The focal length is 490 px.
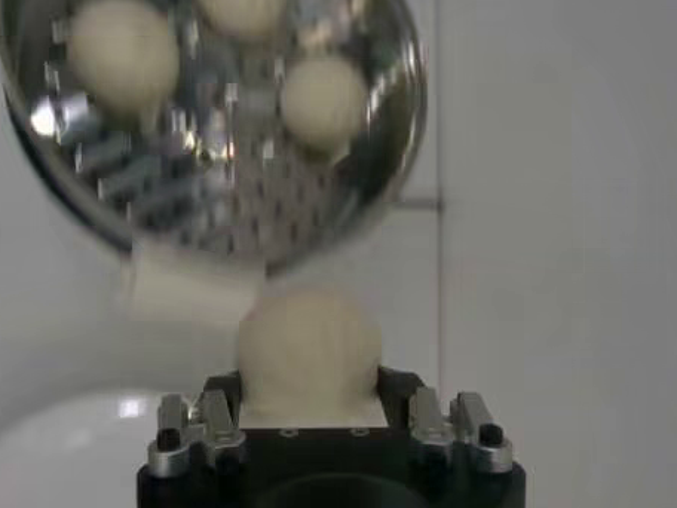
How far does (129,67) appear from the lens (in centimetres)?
31.1

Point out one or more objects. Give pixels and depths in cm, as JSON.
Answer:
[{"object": "steamer", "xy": [389, 152], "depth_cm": 38.4}]

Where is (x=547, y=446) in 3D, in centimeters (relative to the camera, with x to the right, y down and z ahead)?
(20.4, 18.9, 49.5)

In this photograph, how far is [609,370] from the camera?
0.457 m

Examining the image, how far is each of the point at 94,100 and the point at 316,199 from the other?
0.179m

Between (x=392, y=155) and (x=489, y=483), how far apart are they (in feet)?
0.892

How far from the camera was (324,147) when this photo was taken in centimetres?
39.8

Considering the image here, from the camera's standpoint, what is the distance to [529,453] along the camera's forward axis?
51.0 cm

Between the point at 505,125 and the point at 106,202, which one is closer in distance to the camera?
the point at 106,202

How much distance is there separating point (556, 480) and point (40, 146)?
0.517m

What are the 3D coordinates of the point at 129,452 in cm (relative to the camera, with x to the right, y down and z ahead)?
(-19.3, 18.3, 42.9)

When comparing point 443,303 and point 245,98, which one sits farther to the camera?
point 443,303

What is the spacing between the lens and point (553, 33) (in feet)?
1.821

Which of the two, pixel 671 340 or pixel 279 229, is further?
pixel 671 340

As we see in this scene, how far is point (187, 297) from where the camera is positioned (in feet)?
0.968

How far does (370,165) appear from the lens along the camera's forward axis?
1.295 ft

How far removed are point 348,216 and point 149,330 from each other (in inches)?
9.23

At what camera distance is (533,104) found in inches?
22.21
